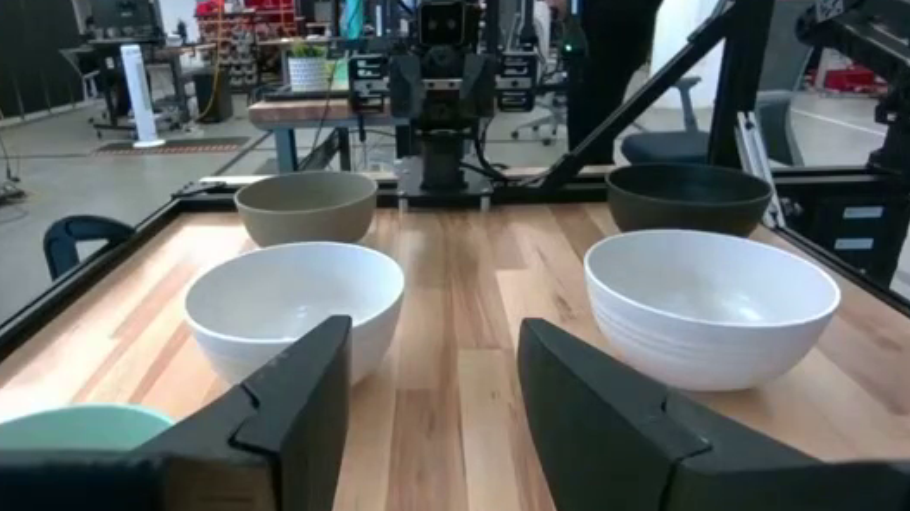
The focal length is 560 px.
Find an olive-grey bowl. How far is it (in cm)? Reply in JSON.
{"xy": [311, 216], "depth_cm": 54.1}
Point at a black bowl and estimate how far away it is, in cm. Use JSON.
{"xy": [679, 183], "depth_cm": 62.4}
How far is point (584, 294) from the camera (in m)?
0.51
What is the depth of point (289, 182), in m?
0.67
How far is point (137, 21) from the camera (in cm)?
476.8
